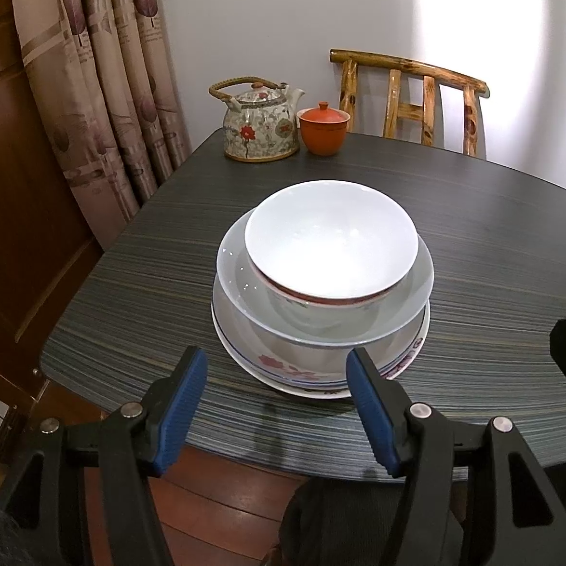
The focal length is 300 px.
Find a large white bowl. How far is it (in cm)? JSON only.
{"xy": [335, 240], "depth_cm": 20.0}
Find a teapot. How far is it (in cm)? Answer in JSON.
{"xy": [260, 118], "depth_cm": 41.7}
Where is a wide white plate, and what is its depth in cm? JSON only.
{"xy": [249, 295], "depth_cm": 17.8}
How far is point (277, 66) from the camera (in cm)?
65.5
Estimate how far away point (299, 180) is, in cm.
41.8
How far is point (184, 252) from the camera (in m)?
0.325
